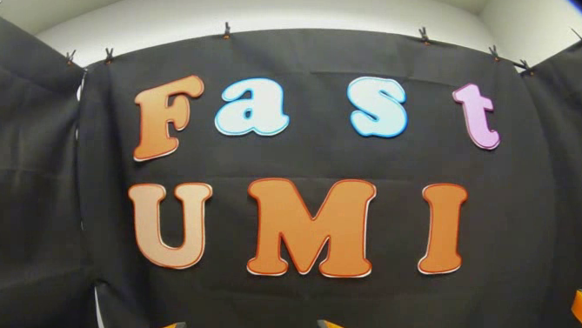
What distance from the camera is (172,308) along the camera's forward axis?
70.9cm

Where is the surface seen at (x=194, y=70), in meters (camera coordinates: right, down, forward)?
(-0.313, -0.377, 0.874)

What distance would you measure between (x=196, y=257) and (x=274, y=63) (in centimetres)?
72.4

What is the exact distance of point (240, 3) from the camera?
3.031 feet

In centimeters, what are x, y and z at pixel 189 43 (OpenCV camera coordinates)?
(-35.0, -52.8, 90.9)

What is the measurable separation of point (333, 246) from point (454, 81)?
74.0cm

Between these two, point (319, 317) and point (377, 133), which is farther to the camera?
point (377, 133)

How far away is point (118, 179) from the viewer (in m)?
0.86

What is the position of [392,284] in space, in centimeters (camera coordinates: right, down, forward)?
(29.0, 35.4, 65.6)

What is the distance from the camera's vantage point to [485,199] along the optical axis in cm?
69.4

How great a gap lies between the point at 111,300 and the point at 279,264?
2.296ft

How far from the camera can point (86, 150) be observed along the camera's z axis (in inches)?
34.10

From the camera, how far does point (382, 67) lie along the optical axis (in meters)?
0.82

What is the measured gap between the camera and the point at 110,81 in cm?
91.8

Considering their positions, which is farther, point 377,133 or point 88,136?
point 88,136

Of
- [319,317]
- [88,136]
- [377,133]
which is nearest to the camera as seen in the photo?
[319,317]

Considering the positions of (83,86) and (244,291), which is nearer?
(244,291)

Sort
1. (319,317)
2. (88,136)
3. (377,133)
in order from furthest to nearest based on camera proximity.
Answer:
(88,136) → (377,133) → (319,317)

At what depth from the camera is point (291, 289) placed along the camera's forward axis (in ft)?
2.24

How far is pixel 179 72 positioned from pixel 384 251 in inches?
35.92

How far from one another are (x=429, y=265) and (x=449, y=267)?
2.72 inches

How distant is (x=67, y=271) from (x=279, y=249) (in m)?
0.76

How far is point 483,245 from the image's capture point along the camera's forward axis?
0.66 meters
